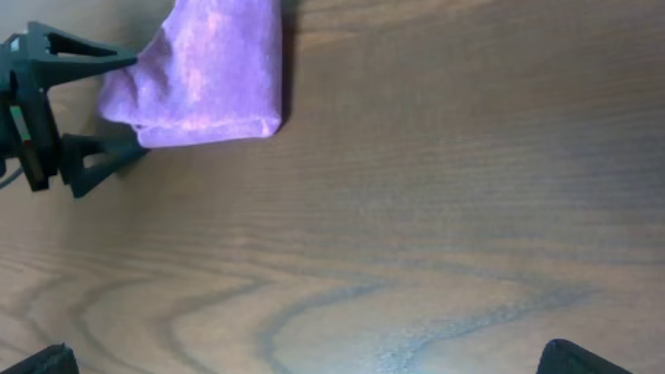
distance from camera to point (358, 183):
0.32 meters
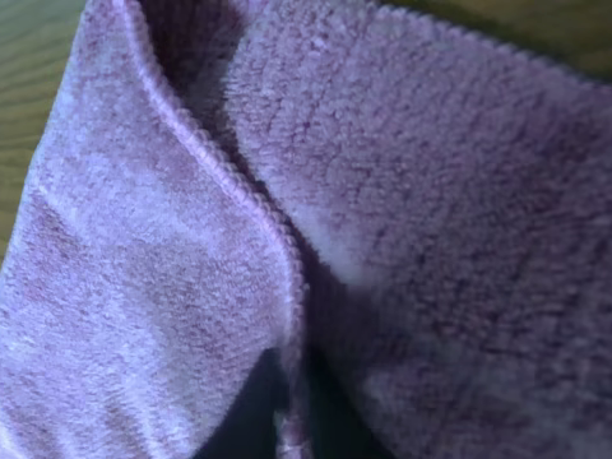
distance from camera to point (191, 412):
0.11 meters
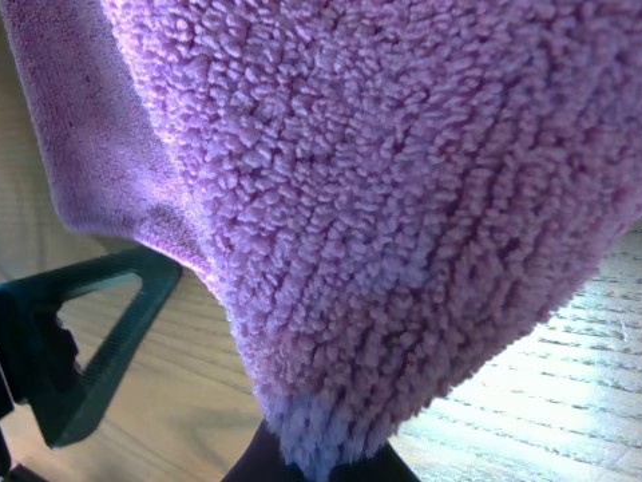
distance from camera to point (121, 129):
0.15 meters
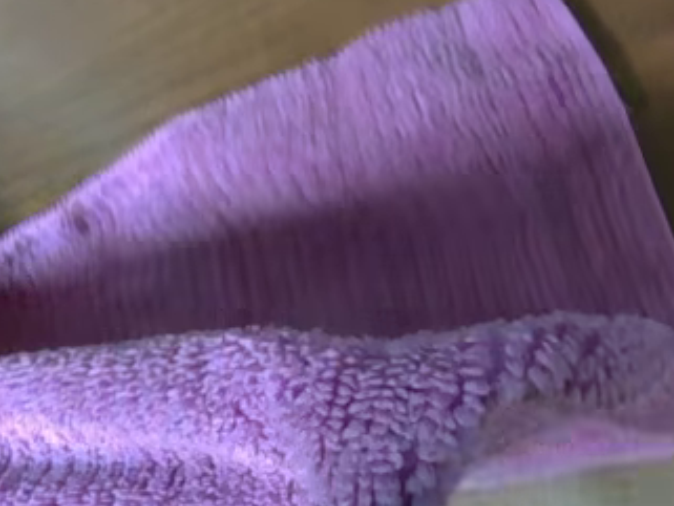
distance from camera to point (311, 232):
0.21 meters
